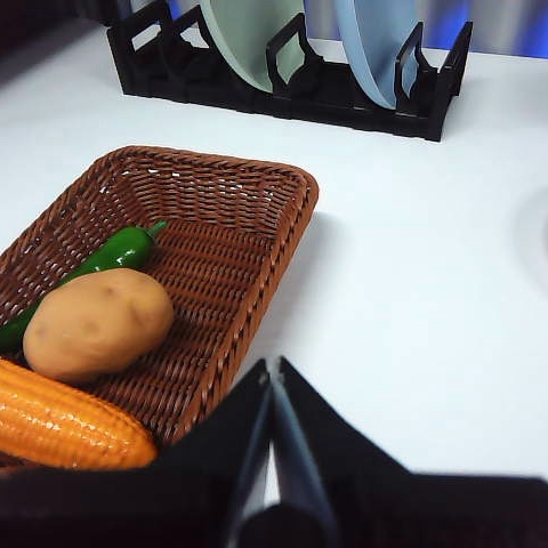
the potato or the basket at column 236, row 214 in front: potato
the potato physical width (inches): 3.5
